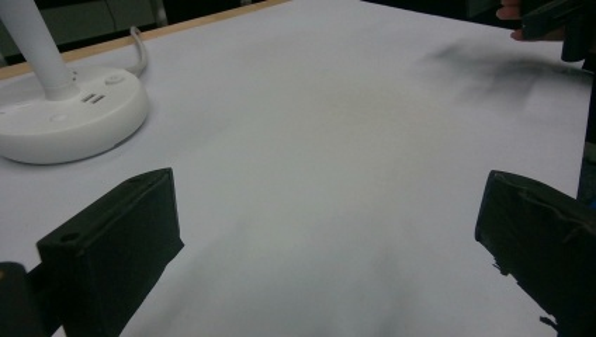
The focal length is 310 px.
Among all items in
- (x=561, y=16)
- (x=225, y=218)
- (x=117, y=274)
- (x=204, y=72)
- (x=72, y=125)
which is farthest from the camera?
(x=204, y=72)

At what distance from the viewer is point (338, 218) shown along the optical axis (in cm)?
19.7

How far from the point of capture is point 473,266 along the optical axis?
17.3cm

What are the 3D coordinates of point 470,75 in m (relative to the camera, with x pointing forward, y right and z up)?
(0.367, 0.208, 0.114)

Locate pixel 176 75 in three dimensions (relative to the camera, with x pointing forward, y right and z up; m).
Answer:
(0.347, -0.139, 0.107)

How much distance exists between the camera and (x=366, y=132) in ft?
0.885

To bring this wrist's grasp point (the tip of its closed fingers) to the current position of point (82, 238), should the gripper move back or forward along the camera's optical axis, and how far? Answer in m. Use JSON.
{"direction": "back", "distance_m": 0.056}

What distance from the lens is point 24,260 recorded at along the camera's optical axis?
6.59 inches

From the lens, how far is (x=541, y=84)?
0.349m

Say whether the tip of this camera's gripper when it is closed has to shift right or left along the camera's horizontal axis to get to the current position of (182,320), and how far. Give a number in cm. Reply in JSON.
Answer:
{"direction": "left", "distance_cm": 6.6}

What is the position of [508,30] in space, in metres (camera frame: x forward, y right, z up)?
(0.497, 0.345, 0.228)

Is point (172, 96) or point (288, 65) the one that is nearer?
point (172, 96)

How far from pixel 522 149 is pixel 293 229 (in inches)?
8.36

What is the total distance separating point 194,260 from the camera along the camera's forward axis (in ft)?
0.561

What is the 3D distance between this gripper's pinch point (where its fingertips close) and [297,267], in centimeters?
7.4

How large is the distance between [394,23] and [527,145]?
0.345 meters

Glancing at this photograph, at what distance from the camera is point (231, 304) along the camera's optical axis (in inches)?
6.04

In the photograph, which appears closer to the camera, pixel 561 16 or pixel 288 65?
pixel 561 16

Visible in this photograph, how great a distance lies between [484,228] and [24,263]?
21.9 centimetres

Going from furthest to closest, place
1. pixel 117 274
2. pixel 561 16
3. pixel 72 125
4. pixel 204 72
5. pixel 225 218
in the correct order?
1. pixel 204 72
2. pixel 561 16
3. pixel 72 125
4. pixel 225 218
5. pixel 117 274

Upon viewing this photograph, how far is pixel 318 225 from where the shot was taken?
0.631ft

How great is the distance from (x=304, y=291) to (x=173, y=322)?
0.214 ft

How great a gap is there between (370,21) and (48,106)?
473 millimetres

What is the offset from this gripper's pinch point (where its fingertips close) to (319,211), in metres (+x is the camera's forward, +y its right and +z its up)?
(0.087, 0.005, -0.020)

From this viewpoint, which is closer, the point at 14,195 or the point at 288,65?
the point at 14,195

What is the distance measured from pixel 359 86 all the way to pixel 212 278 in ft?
0.842

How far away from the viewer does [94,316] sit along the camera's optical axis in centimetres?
6.1
